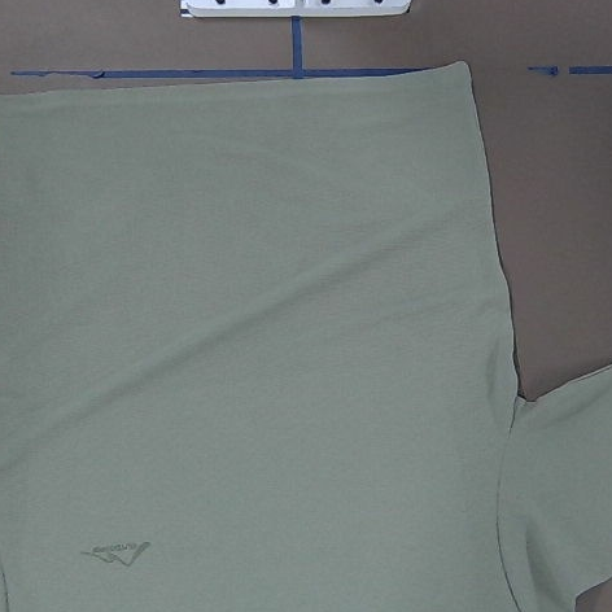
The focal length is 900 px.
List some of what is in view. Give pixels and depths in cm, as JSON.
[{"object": "green long-sleeve shirt", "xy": [240, 440], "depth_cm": 81.8}]
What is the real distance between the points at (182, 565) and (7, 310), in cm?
29.9
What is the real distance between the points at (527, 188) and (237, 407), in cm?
38.3
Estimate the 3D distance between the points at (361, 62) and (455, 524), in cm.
52.2
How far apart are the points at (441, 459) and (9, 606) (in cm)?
38.7
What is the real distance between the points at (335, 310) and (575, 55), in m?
0.424
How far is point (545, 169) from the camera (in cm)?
96.2
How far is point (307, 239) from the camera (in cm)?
90.5
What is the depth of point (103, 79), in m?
0.978
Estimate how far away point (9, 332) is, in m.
0.849
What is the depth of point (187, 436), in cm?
81.5
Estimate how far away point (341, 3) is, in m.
1.023
